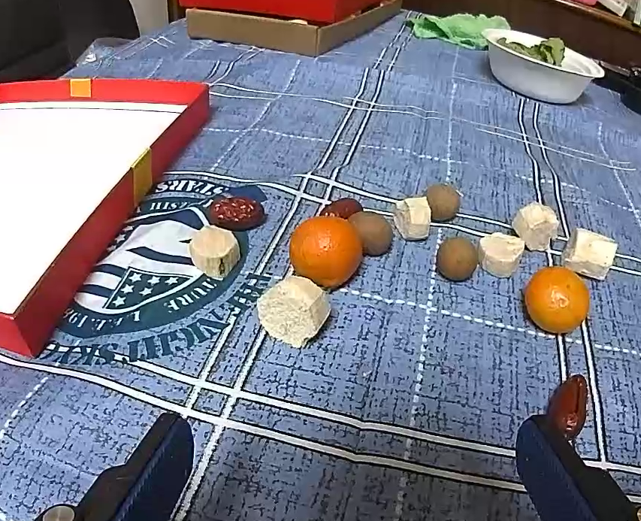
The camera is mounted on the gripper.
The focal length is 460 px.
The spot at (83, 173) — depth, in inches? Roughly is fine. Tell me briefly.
The depth is 12 inches.
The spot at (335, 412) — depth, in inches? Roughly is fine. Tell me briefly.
The depth is 7 inches.
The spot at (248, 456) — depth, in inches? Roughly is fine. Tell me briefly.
The depth is 6 inches.
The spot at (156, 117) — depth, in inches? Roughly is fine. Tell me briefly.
The depth is 14 inches.
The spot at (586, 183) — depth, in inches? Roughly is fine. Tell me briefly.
The depth is 13 inches.
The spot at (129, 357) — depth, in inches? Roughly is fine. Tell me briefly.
The depth is 7 inches.
